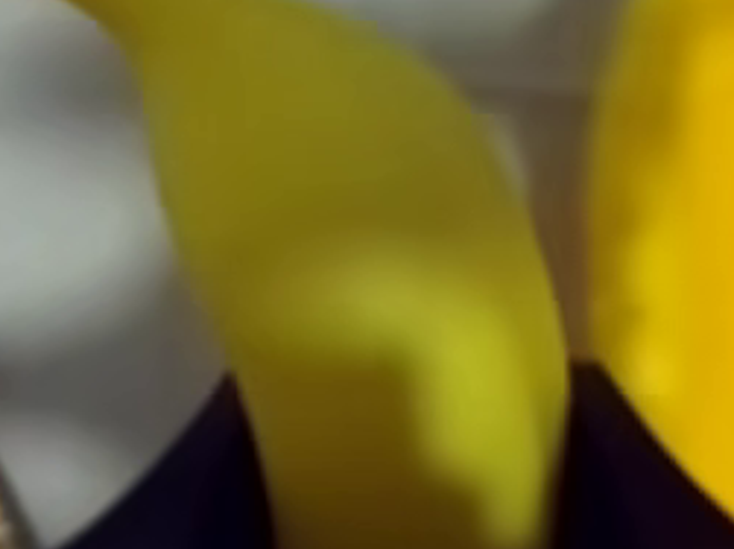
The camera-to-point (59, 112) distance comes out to 29.3 cm.
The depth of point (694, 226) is 30.0 cm.
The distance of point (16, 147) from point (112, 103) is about 2.9 cm.
